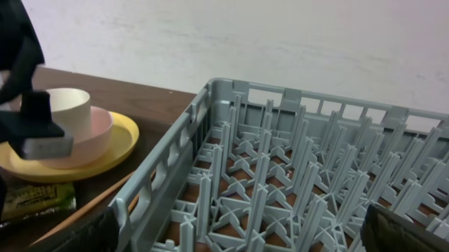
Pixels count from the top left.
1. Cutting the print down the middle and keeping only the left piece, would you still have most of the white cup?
yes
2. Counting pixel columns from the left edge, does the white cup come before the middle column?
yes
